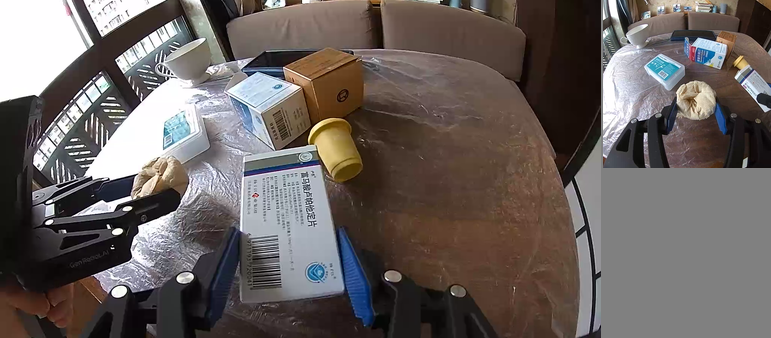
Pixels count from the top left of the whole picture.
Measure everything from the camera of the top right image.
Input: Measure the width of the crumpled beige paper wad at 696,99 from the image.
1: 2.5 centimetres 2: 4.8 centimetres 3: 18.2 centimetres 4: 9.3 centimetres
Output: 2
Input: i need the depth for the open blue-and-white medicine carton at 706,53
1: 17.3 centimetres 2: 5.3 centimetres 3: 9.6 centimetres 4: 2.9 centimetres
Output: 1
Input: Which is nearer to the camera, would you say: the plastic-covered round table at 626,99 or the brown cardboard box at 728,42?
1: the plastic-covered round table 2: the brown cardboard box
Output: 1
